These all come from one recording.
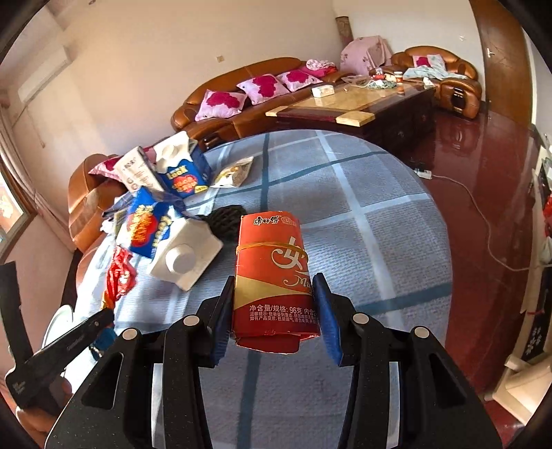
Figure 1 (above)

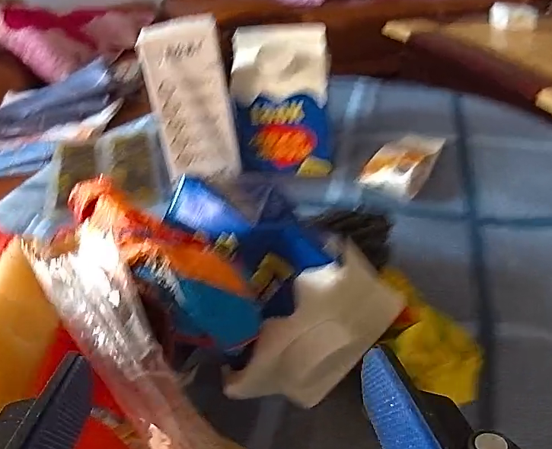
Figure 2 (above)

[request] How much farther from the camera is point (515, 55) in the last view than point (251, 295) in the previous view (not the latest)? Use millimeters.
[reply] 1014 millimetres
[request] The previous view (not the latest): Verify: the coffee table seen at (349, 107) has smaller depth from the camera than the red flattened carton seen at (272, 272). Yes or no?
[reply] No
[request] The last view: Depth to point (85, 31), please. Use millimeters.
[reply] 1544 millimetres
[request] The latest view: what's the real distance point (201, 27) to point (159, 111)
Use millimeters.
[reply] 66 millimetres
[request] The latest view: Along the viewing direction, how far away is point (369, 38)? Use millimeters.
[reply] 1878 millimetres
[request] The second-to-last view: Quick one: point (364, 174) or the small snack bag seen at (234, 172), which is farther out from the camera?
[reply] The small snack bag seen at (234, 172)
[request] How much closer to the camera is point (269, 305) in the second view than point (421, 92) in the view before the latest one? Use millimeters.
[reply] 851 millimetres
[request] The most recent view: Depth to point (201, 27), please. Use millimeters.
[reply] 293 millimetres
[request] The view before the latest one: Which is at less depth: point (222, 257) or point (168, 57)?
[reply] Point (222, 257)
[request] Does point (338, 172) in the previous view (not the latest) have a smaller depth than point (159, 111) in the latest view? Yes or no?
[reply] Yes
